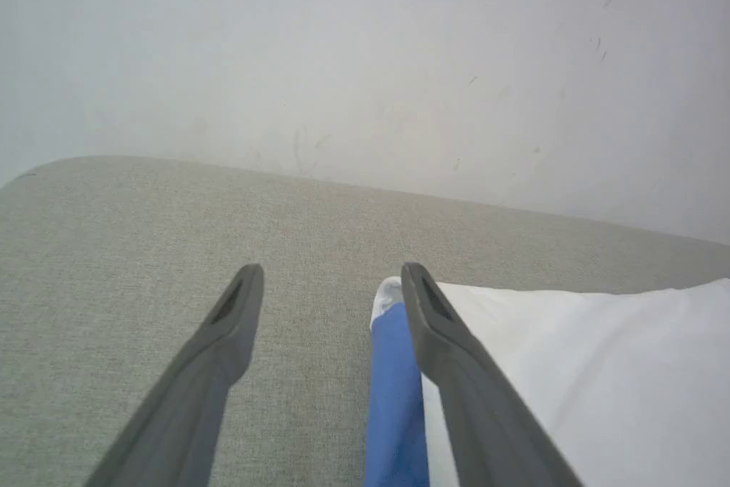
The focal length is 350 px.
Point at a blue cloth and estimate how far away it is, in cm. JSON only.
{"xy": [397, 455], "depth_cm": 15.6}
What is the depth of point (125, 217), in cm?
30.4
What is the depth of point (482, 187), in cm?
60.5
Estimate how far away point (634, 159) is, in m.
0.588
